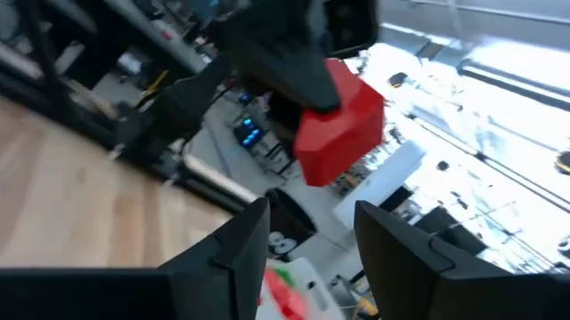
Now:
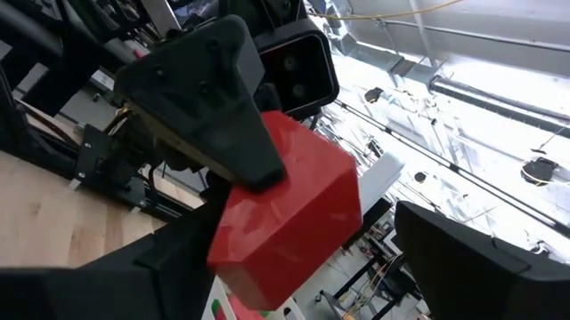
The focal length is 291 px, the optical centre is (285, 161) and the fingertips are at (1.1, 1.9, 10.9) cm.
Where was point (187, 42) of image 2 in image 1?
out of view
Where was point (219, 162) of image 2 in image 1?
[296, 91]
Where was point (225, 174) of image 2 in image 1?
[300, 100]
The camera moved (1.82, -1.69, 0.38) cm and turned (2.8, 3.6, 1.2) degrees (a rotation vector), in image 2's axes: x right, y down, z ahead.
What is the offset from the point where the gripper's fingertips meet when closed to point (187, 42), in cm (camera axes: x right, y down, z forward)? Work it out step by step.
Match in image 1: out of view, so can't triangulate
Estimated depth ≈ 11.5 cm
Right of the camera = (x − centre x) × depth / focal length = (187 − 285) × 11.5 / 291 = -3.9 cm
Down from the camera = (y − centre y) × depth / focal length = (42 − 161) × 11.5 / 291 = -4.7 cm
Offset = (right, down, depth) − fingertips = (-3.9, -4.7, 11.5) − (1.1, 1.9, 10.9) = (-5.0, -6.6, 0.6) cm
Between the fingers? no
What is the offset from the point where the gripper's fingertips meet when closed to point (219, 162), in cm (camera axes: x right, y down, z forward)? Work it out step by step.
Match in image 1: (296, 91)
Lens distortion: small
Without the rotation = (296, 91) rotated by (-2.8, -3.6, -1.2) degrees = (276, 106)
Parallax in x = 276 − 219 = 57 px
Pixels from centre = 276 − 285 = -9 px
Depth = (focal length × move right − pixels from centre × move ahead) / parallax = (291 × 1.82 − (-9) × 0.38) / 57 = (529.62 − (-3.42)) / 57 = 533.04 / 57 = 9.4 cm
Right of the camera = (x − centre x) × depth / focal length = (219 − 285) × 9.4 / 291 = -2.1 cm
Down from the camera = (y − centre y) × depth / focal length = (162 − 161) × 9.4 / 291 = 0.0 cm
Offset = (right, down, depth) − fingertips = (-2.1, 0.0, 9.4) − (1.1, 1.9, 10.9) = (-3.2, -1.9, -1.5) cm
Between the fingers? no
